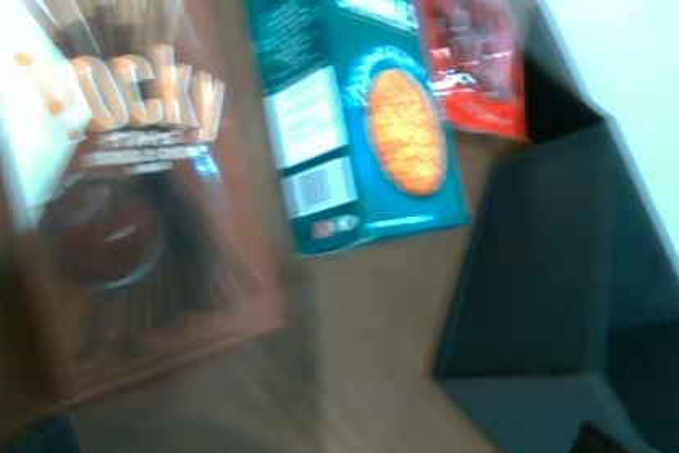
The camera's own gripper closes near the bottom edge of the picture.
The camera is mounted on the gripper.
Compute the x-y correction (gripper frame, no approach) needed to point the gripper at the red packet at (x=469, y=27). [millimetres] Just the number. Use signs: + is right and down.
(90, -56)
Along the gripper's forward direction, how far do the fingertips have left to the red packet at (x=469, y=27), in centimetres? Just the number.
27.3
